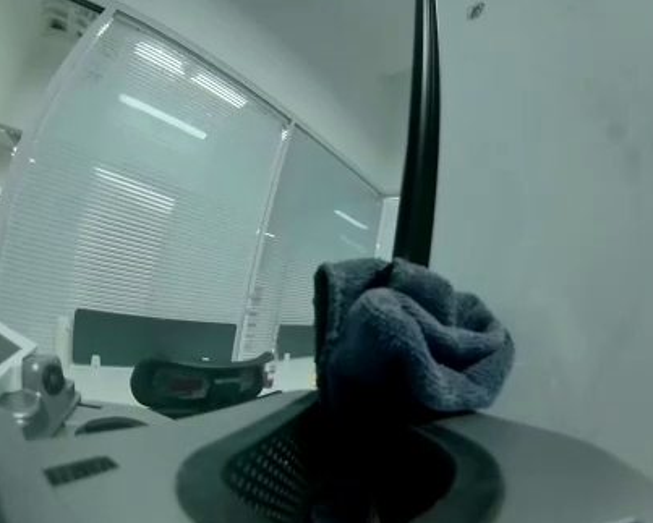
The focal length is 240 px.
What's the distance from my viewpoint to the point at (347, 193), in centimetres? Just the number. 201.8
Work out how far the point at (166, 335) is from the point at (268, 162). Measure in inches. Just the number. 45.0
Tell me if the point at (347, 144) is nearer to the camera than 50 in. No
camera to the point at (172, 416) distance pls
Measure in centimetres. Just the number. 42.5
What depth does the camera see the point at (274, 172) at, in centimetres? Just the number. 151.1
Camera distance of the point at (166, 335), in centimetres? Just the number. 106.8
